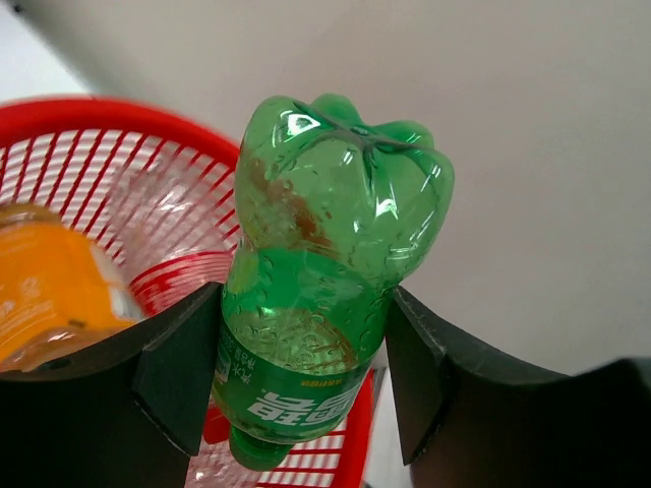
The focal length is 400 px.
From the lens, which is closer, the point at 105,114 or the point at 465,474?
the point at 465,474

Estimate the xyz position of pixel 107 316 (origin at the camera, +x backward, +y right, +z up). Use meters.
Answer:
(-0.201, -0.107, -0.035)

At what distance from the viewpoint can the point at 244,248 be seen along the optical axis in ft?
0.41

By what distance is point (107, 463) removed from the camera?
0.07 metres

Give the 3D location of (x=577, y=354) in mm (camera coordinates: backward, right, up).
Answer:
(-552, 362, -149)

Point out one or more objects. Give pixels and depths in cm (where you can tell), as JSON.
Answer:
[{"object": "round red mesh bin", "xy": [102, 108]}, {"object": "green plastic bottle", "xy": [328, 267], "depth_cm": 11.4}]

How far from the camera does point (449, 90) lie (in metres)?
0.42

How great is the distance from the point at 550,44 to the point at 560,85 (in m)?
0.04

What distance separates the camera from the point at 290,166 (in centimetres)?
10.7

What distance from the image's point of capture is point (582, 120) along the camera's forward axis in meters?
0.39

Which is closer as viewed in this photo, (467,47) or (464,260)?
(467,47)

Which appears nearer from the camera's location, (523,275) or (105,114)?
(105,114)

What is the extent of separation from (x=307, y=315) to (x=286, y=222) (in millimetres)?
29

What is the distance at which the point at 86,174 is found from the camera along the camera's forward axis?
238 millimetres

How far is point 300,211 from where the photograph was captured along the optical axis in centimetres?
10.8

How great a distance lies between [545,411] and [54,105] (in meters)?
0.23

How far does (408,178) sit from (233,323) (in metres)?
0.07

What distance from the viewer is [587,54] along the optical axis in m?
0.36
